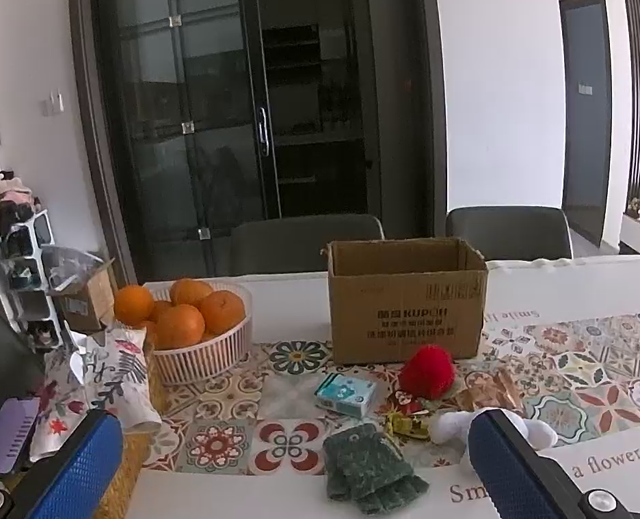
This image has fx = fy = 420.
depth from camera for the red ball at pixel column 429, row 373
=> 51.8 cm
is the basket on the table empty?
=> No, it's full of oranges.
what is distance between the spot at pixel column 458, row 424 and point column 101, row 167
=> 179.6 cm
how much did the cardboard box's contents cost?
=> Can't tell what they cost from a photo.
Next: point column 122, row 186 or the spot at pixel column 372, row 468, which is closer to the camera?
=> The spot at pixel column 372, row 468
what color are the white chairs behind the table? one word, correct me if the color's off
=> Black
